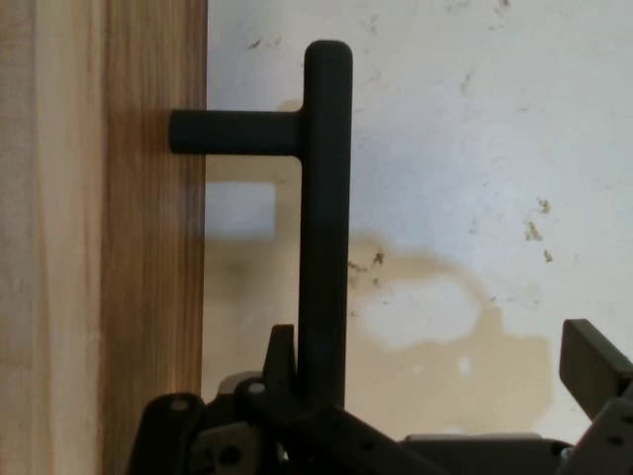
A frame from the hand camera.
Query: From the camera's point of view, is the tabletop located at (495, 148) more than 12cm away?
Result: Yes
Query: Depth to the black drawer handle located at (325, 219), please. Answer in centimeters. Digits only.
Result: 18.0
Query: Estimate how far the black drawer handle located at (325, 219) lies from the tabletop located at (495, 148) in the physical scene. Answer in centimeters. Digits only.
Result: 10.3
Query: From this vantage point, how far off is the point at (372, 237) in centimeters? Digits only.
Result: 25.1
